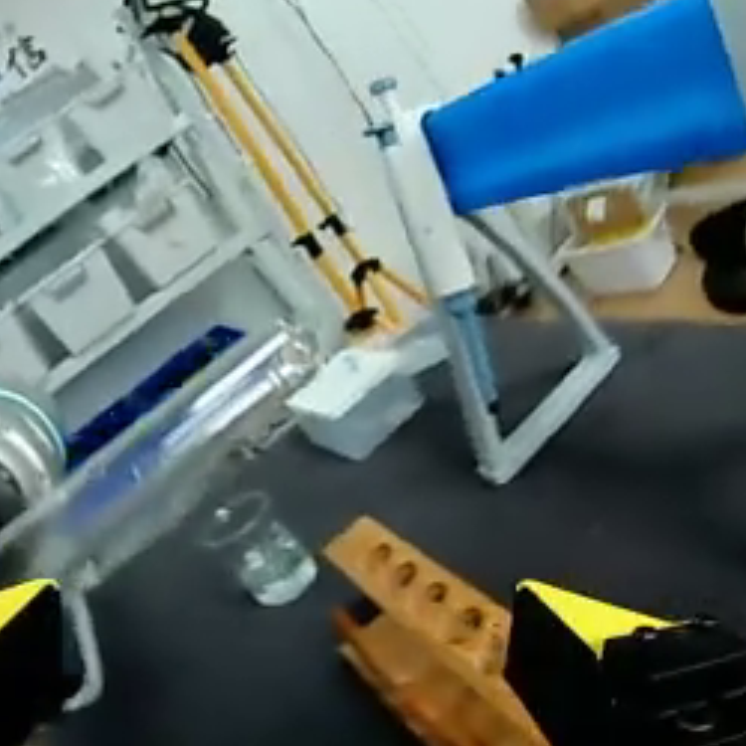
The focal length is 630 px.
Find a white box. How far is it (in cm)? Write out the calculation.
Position in the image: (82, 299)
Opposite edges: (47, 326), (118, 276)
Apparent span = sqrt((118 - 47)^2 + (326 - 276)^2) = 87 px
Real span ≈ 25.2 cm
Depth = focal length * real span / apparent span = 630 * 25.2 / 87 = 182.5 cm
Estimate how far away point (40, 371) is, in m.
1.74
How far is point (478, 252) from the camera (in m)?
2.80
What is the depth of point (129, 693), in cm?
50.7
